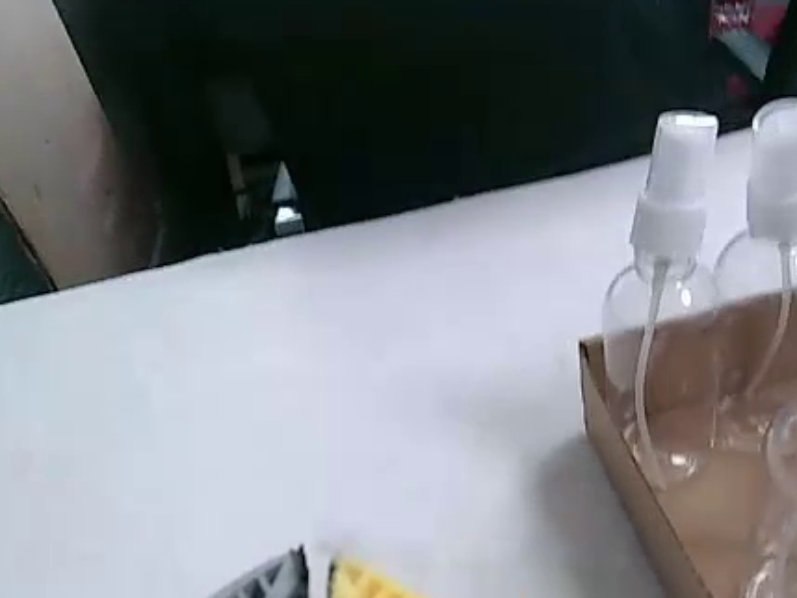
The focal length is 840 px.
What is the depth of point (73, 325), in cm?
54.5
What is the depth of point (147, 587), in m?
0.36
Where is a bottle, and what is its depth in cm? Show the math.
Pixel: (662, 288)
Opposite edges: (605, 299), (716, 301)
Span in the image = sqrt((716 - 605)^2 + (301 - 299)^2) = 111 px
Actual span: about 3.8 cm
Depth = focal length * actual span / span in the image = 840 * 3.8 / 111 = 28.8 cm
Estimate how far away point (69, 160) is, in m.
1.29
